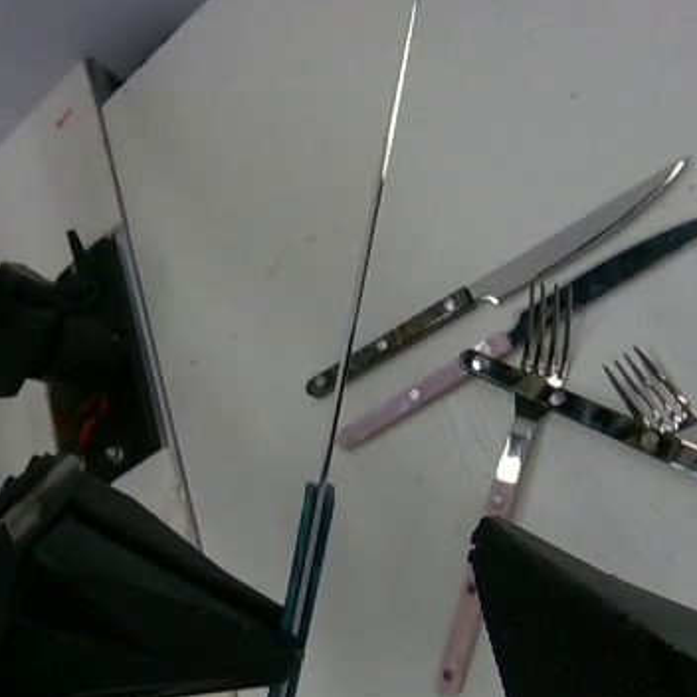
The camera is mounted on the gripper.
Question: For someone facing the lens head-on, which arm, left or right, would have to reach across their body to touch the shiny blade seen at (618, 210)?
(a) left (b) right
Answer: (b) right

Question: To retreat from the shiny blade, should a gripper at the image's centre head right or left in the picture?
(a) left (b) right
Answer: (a) left

